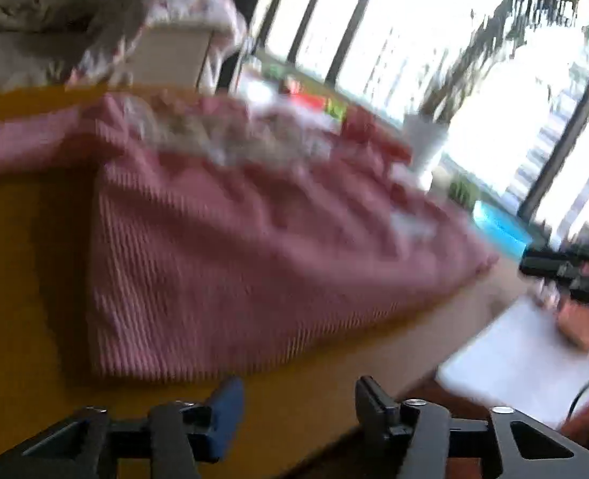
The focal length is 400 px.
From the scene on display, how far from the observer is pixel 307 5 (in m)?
3.378

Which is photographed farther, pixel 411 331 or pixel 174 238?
pixel 411 331

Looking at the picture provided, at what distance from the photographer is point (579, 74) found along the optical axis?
62.53 inches

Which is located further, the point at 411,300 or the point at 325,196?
the point at 325,196

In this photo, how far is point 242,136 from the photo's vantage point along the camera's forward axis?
0.408 metres

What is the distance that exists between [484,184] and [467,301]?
2.068m

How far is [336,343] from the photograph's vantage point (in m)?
0.235

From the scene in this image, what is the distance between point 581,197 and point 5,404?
2387 millimetres

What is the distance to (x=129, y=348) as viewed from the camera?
169mm

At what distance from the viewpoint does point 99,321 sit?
0.560ft

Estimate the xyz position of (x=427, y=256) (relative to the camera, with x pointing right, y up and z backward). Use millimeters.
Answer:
(121, -13, -352)

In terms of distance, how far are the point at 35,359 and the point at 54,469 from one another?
12.3 cm

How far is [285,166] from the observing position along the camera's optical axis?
38.3cm

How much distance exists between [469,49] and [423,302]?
6.857ft

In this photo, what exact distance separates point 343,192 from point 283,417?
0.249 metres

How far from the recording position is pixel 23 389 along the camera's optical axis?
0.454 ft

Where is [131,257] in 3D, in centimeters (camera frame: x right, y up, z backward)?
(-8.6, -0.8, -19.9)

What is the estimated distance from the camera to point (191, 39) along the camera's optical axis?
37.76 inches

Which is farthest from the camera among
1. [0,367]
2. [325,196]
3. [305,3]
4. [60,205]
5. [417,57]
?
[305,3]

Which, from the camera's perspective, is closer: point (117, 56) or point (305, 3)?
point (117, 56)

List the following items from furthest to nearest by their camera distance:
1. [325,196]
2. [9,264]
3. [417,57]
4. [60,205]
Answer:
[417,57], [325,196], [60,205], [9,264]

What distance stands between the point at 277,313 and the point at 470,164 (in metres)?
2.352

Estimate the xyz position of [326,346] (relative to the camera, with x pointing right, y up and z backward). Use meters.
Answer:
(0.019, -0.062, -0.229)
